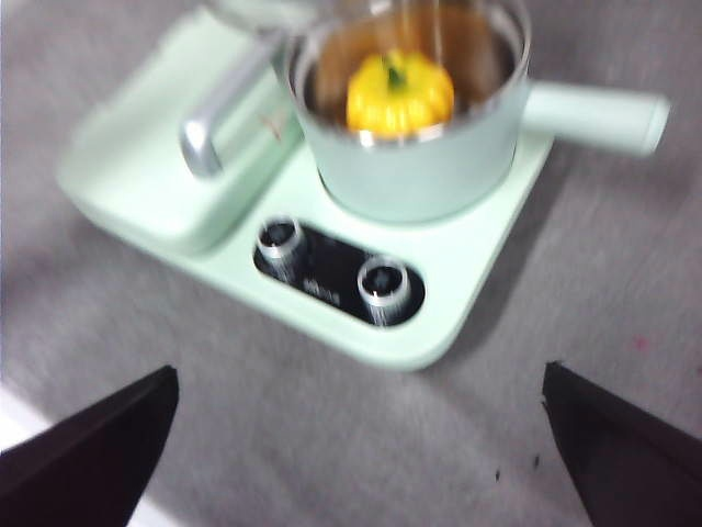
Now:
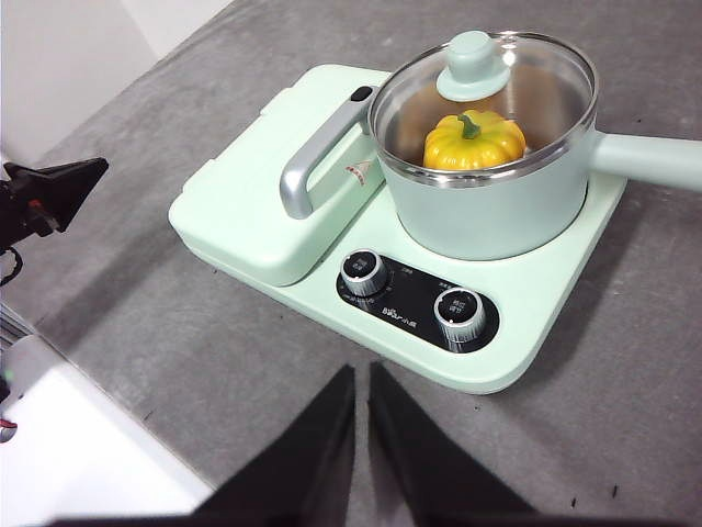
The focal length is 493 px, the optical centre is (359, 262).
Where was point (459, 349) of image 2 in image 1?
[383, 325]
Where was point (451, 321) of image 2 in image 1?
[375, 295]
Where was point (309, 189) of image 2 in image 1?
[215, 142]
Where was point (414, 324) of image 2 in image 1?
[336, 299]
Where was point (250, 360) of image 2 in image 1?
[160, 337]
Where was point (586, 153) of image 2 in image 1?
[516, 109]
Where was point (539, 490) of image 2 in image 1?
[463, 461]
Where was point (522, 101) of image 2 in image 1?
[451, 46]
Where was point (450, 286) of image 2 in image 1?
[374, 255]
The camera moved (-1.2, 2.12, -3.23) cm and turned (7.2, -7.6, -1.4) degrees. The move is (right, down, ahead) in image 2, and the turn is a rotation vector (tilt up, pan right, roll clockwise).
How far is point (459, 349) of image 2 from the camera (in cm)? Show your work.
Match in image 1: (383, 325)
Lens distortion: small
Without the rotation = (383, 325) rotated by (-7.2, 7.6, 1.4) degrees = (448, 392)
Parallax in y = 392 − 349 = 43 px
Pixels from centre = 392 − 262 = 130 px
Depth = (focal length × move down − pixels from centre × move ahead) ÷ parallax = (493 × 2.12 − 130 × (-3.23)) ÷ 43 = (1045.16 − (-419.9)) ÷ 43 = 1465.06 ÷ 43 = 34.1 cm
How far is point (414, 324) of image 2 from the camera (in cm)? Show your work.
Match in image 1: (336, 299)
Lens distortion: small
Without the rotation = (336, 299) rotated by (-7.2, 7.6, 1.4) degrees = (400, 363)
Parallax in y = 363 − 324 = 39 px
Pixels from centre = 363 − 262 = 101 px
Depth = (focal length × move down − pixels from centre × move ahead) ÷ parallax = (493 × 2.12 − 101 × (-3.23)) ÷ 39 = (1045.16 − (-326.23)) ÷ 39 = 1371.39 ÷ 39 = 35.2 cm
